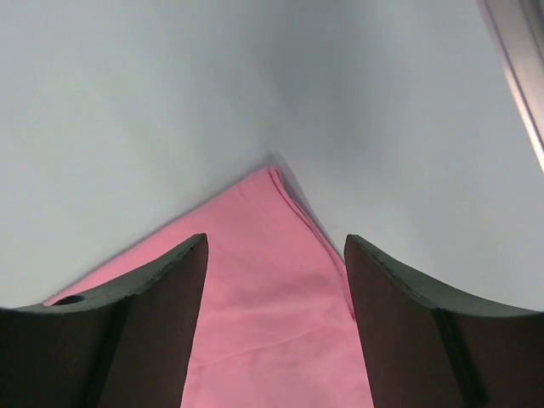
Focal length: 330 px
What's the depth to the spot at pixel <310, 43>? No need to be exact. 212 mm
Of the two, the spot at pixel <153, 49> and the spot at pixel <100, 191>, which is closest to the camera? the spot at pixel <153, 49>
Length of the straight line joining the spot at pixel <310, 43> and the spot at pixel <101, 105>? No need to be exact. 183 mm
